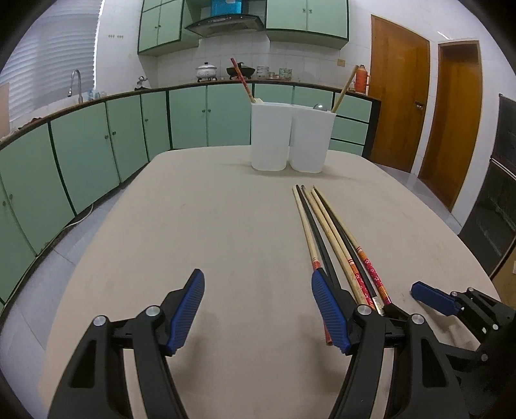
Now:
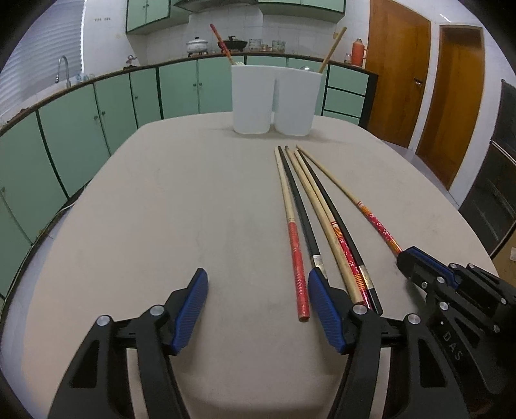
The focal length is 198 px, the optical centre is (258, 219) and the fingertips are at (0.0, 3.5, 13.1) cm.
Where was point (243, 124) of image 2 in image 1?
[260, 160]
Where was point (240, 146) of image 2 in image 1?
[258, 183]
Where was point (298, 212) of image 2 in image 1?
[320, 251]
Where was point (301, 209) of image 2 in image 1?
[322, 248]
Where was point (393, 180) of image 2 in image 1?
[399, 214]
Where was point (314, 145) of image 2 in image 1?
[327, 183]
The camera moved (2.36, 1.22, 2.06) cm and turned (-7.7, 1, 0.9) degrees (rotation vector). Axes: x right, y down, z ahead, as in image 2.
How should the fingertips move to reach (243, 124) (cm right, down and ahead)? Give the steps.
Same point in image 1: (260, 160)
Lens distortion: too large to triangulate
Estimated depth ≈ 31.0 cm
Right of the camera ≈ -2.6 cm
Down from the camera ≈ -16.3 cm
Offset = (right, down, depth) - fingertips = (-2.6, -16.3, 31.0) - (0.0, 3.5, 13.1) = (-2.6, -19.8, 17.9) cm
Between the fingers? no
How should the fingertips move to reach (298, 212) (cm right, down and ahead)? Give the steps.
Same point in image 1: (320, 251)
Lens distortion: too large to triangulate
Estimated depth ≈ 17.8 cm
Right of the camera = (x - centre x) × depth / focal length = (298 - 258) × 17.8 / 198 = 3.6 cm
Down from the camera = (y - centre y) × depth / focal length = (212 - 219) × 17.8 / 198 = -0.6 cm
Offset = (right, down, depth) - fingertips = (3.6, -0.6, 17.8) - (0.0, 3.5, 13.1) = (3.6, -4.1, 4.7) cm
Between the fingers? no
